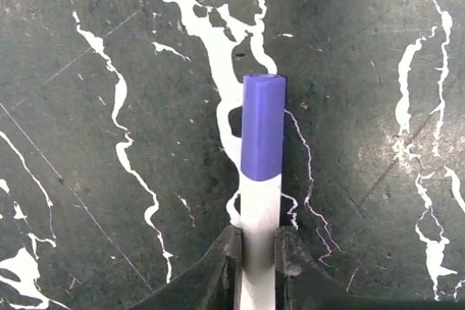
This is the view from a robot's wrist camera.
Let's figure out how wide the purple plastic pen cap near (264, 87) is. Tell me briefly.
The purple plastic pen cap near (264, 87): about 1.2cm.
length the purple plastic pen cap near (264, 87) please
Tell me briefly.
Probably 3.1cm.
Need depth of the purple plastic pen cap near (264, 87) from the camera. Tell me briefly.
12.2cm, roughly.
